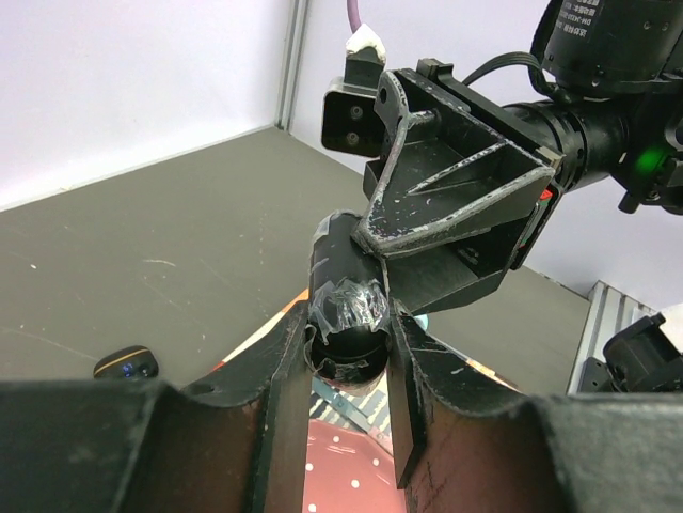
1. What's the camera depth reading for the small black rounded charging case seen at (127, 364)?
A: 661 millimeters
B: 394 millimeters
B
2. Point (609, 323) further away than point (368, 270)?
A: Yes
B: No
A
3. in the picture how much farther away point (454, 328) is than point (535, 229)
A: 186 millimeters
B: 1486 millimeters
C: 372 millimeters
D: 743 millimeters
C
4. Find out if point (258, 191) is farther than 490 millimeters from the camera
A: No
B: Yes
B
